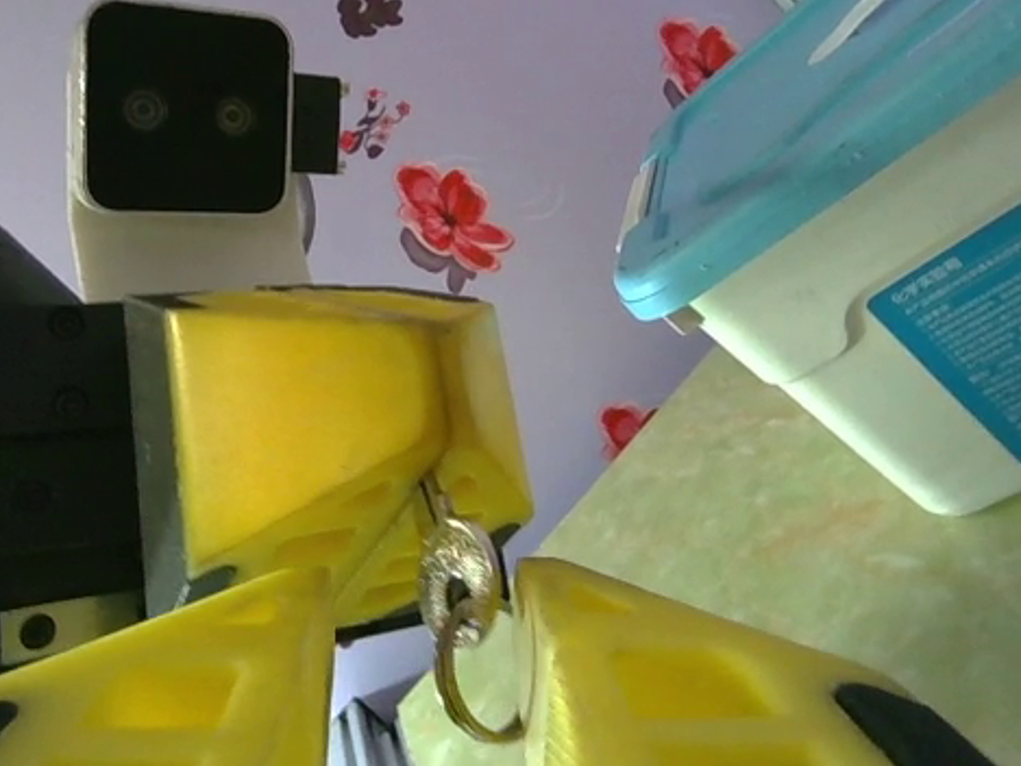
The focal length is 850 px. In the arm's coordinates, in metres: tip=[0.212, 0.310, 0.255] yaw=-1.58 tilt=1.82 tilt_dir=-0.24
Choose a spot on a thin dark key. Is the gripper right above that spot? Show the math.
Thin dark key: pixel (458, 560)
Going straight down, the gripper lands at: (427, 607)
Gap right in the picture ≈ 0.006 m
Gap up in the picture ≈ 0.002 m
Picture right, in the arm's axes = (cos(yaw), sin(yaw)) = (cos(-1.58), sin(-1.58)) = (-0.009, -1.000)
Picture up, in the arm's axes = (-sin(yaw), cos(yaw)) = (1.000, -0.009)
Move = gap right × picture right + gap up × picture up = 0.006 × (-0.009, -1.000) + 0.002 × (1.000, -0.009) = (0.002, -0.006) m
Goal = tip + move = (0.212, 0.310) + (0.002, -0.006) = (0.214, 0.304) m
Distance to move = √(0.002² + (-0.006)²) = 0.006 m
Lined up (within 0.02 m)? 0.006 < 0.02, so yes
